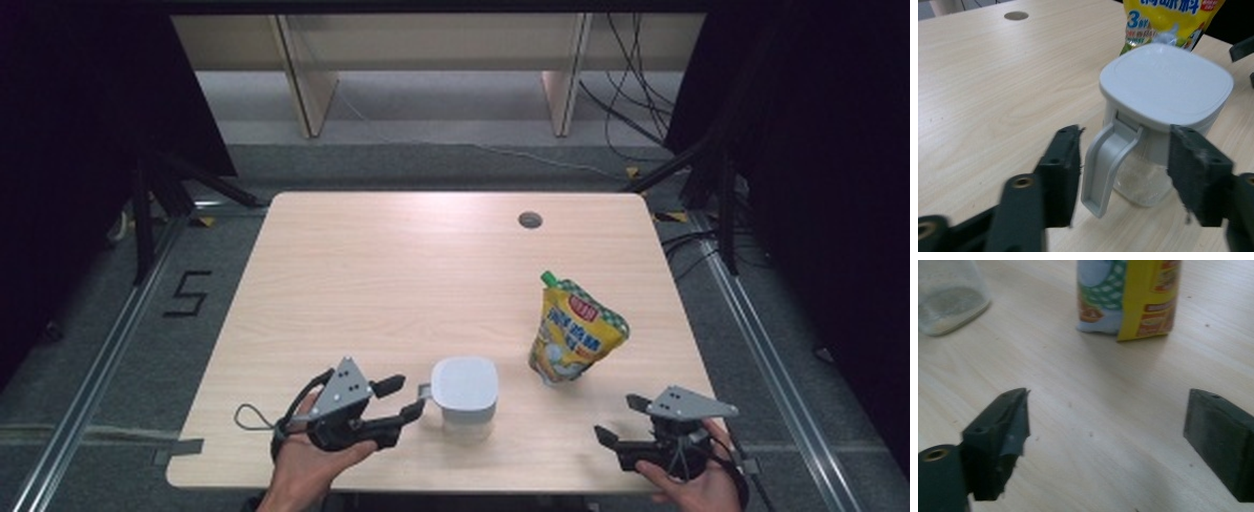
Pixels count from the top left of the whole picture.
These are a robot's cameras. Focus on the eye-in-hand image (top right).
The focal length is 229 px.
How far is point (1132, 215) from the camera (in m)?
0.20
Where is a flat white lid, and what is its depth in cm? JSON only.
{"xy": [1168, 79], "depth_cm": 15.2}
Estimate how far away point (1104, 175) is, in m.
0.15
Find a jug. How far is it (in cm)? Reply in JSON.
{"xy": [1157, 126], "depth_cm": 12.7}
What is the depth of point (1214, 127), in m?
0.29
